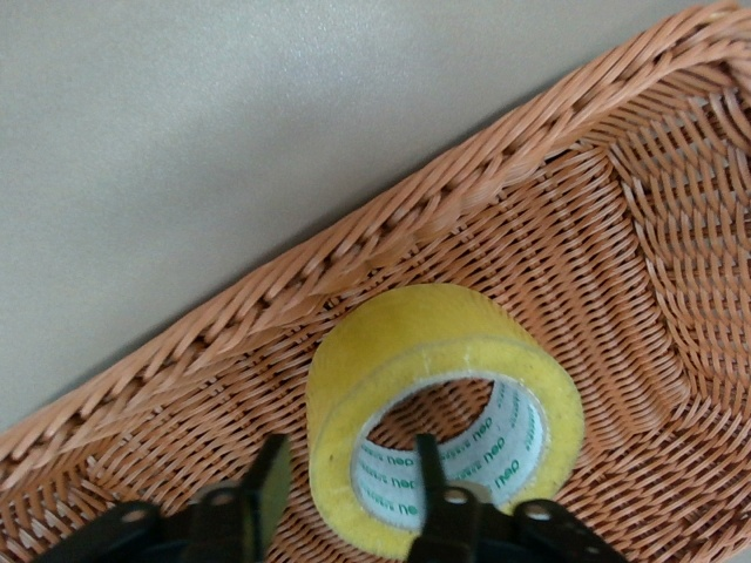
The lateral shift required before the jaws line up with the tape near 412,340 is 2.2 centimeters to the right.
